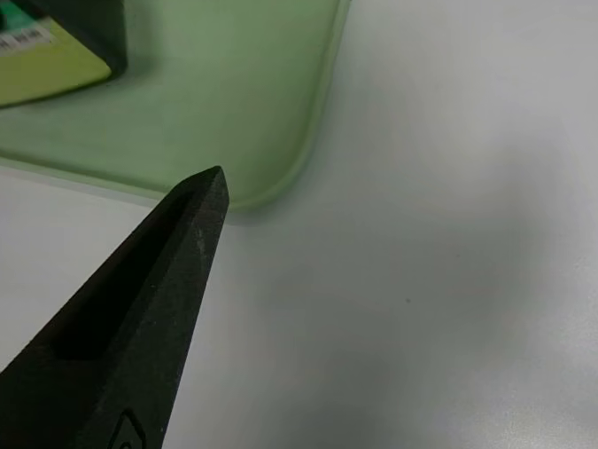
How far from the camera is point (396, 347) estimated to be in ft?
0.704

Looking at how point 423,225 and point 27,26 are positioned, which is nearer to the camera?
point 27,26

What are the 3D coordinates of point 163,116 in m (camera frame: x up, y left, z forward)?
(0.045, 0.055, 0.250)

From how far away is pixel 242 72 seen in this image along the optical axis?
244 millimetres

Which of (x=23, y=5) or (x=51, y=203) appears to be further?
(x=51, y=203)

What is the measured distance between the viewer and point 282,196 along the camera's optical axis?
0.769 ft

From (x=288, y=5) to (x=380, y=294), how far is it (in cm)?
12.6

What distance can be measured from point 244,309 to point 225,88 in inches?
3.58

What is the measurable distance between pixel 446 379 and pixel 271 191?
3.87 inches

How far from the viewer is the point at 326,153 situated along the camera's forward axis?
23.2cm

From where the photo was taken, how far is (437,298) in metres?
0.213

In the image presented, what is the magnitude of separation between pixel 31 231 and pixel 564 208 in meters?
0.217

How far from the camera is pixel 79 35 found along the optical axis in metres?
0.199

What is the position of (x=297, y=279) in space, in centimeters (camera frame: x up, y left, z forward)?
(-2.1, 0.0, 22.8)

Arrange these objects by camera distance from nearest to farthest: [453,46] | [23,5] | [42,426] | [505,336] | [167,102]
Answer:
[42,426] < [23,5] < [505,336] < [453,46] < [167,102]

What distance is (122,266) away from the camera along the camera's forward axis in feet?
0.308

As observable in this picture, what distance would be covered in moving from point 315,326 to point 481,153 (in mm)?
93

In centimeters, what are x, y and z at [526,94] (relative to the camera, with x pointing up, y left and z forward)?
(5.1, -9.0, 21.5)

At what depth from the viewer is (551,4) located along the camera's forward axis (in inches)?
8.58

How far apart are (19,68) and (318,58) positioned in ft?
0.352

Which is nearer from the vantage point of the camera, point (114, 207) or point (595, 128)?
point (595, 128)

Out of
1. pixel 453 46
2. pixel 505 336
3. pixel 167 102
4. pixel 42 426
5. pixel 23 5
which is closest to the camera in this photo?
pixel 42 426

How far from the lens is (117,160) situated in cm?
25.2
